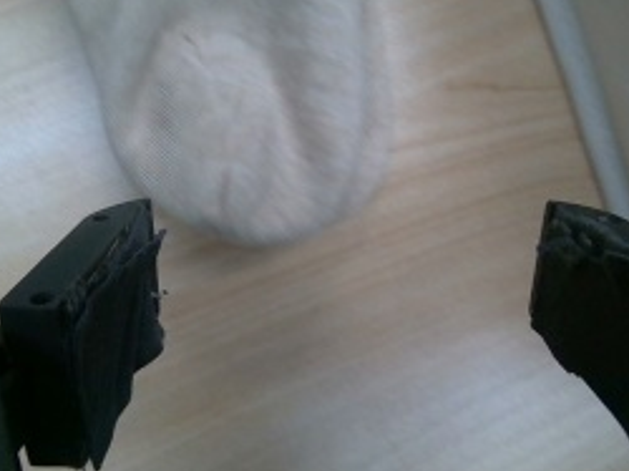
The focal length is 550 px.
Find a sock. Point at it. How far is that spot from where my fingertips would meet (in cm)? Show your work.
Where the fingertips would meet: at (340, 236), depth ≈ 11.2 cm
Sock: at (222, 8), depth ≈ 15.9 cm
Ahead = object depth - fingertip depth = 15.9 - 11.2 = 4.7 cm
Right of the fingertips ≈ -3.0 cm
Down from the fingertips ≈ -6.6 cm
Distance = √(ahead² + right² + down²) = √(4.7² + (-3.0)² + (-6.6)²) = 8.6 cm
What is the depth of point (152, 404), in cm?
15.7
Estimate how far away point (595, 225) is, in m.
0.09
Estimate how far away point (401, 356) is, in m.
0.17
